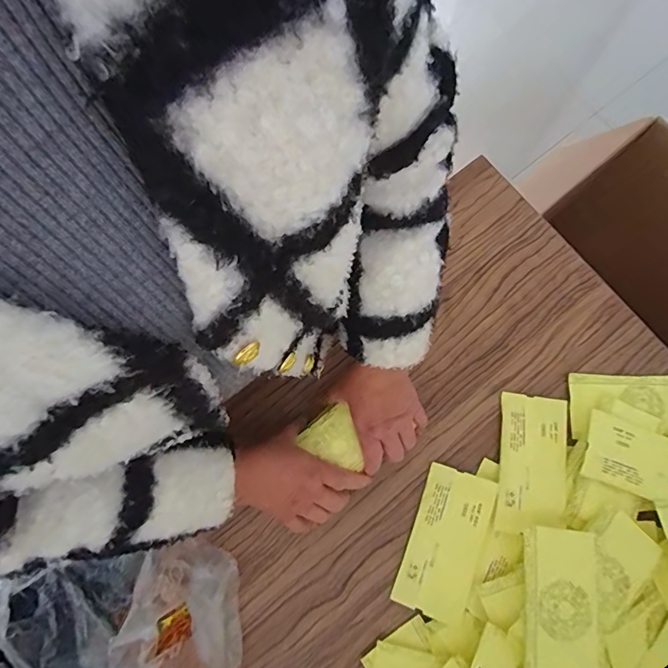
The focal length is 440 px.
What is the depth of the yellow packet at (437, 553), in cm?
54.8
